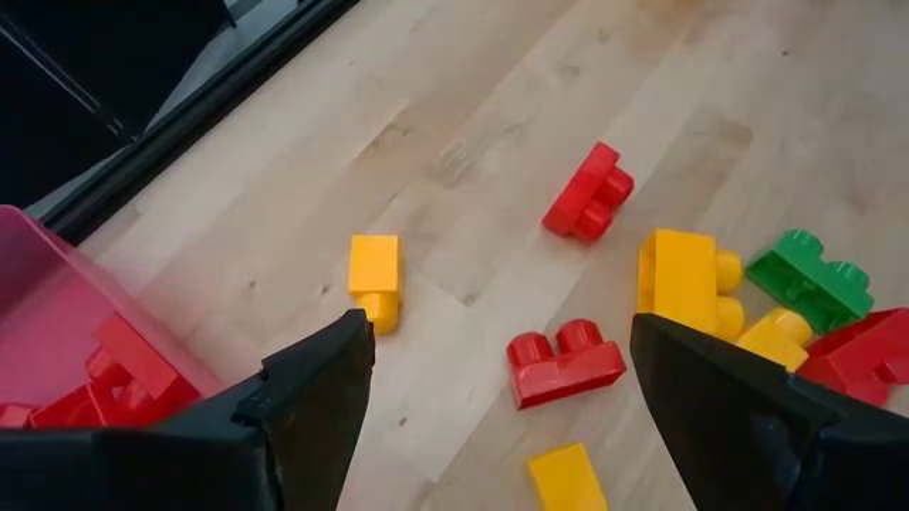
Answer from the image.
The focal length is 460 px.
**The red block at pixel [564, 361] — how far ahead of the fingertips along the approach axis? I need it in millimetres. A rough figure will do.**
135 mm.

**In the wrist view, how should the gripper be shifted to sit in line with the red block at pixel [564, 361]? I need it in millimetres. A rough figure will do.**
Move 51 mm to the right and 91 mm down.

